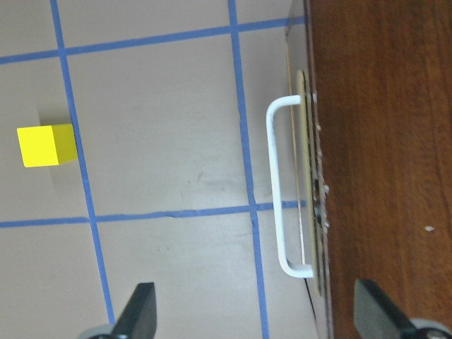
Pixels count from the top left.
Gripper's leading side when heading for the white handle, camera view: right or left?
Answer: right
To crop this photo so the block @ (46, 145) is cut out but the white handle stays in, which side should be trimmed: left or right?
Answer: left
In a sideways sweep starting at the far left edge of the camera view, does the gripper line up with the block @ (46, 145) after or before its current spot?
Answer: before
